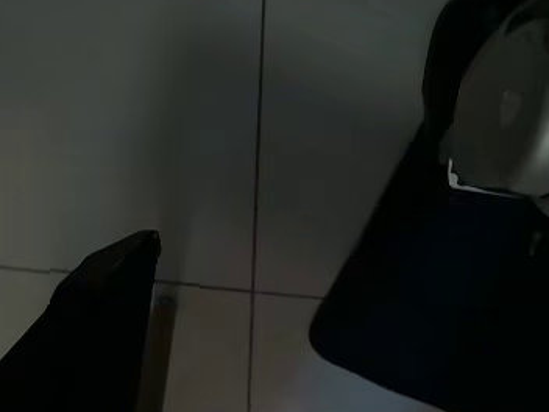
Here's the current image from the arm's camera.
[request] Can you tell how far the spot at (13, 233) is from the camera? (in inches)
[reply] About 28.2 inches.
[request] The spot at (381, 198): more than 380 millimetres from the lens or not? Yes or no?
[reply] Yes.
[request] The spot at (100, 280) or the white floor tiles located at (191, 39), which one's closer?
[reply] Should be the spot at (100, 280).
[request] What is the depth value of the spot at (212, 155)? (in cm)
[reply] That's 65.2 centimetres.
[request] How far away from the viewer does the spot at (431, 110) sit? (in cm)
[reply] 59.2 centimetres, roughly.
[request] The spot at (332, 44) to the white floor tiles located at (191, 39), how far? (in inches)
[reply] 5.3 inches or so.
